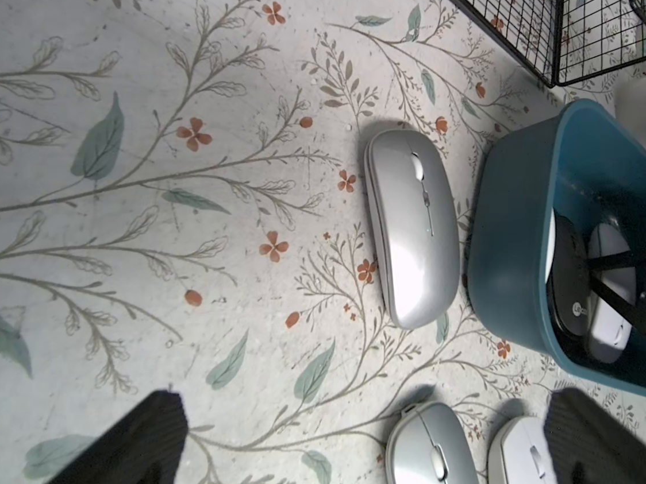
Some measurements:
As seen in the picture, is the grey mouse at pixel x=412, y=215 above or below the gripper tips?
Above

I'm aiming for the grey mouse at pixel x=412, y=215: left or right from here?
Right

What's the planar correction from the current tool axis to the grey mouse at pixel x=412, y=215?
Right: 3.0 centimeters, down: 2.1 centimeters

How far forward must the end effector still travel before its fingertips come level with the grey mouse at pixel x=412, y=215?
12.5 centimeters

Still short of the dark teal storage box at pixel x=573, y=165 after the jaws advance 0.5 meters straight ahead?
No

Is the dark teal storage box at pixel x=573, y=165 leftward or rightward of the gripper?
Right

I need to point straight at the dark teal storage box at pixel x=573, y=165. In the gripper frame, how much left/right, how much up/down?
Right: 17.9 centimeters, down: 4.0 centimeters

